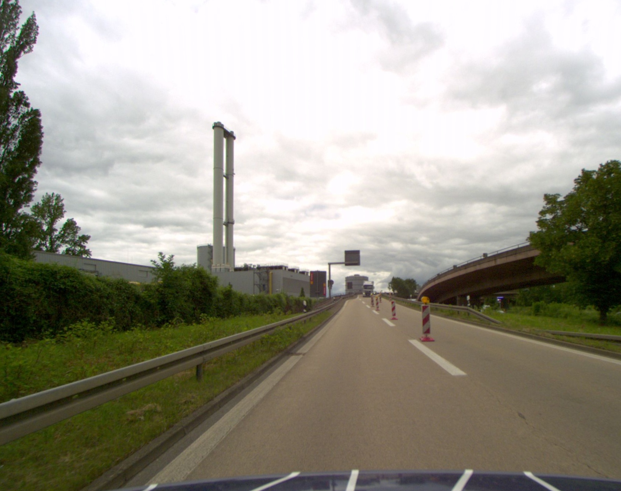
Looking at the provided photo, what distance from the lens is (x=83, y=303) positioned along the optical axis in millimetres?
12324

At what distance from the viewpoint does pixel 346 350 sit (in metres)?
10.4

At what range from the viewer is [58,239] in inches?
3208

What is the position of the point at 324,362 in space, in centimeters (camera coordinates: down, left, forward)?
(311, -43, 862)

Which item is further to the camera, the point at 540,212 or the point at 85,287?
the point at 540,212

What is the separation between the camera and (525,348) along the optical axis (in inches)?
348

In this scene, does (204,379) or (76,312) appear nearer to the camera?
(204,379)

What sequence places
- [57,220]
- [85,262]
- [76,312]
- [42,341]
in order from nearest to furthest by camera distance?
[42,341] < [76,312] < [85,262] < [57,220]

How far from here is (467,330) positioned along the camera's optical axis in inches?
538

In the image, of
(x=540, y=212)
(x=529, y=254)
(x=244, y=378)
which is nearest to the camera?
(x=244, y=378)

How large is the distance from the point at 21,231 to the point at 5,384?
1640 inches

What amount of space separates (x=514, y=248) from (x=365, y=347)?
1122 inches

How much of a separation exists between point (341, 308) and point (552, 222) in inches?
1037

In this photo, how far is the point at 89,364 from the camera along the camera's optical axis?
7646 millimetres

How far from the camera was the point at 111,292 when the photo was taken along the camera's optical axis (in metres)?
13.7

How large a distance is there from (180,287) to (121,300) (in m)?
4.19

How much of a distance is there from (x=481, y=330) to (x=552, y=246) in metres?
5.71

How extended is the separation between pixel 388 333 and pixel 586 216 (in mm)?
9923

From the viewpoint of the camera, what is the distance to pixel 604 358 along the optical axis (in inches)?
269

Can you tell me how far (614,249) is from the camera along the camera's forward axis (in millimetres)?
12191

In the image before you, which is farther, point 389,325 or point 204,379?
point 389,325

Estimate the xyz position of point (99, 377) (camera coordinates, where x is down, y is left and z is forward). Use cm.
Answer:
(253, 392, 666)

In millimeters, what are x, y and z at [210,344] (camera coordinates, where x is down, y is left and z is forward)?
(3154, 3041, 10771)
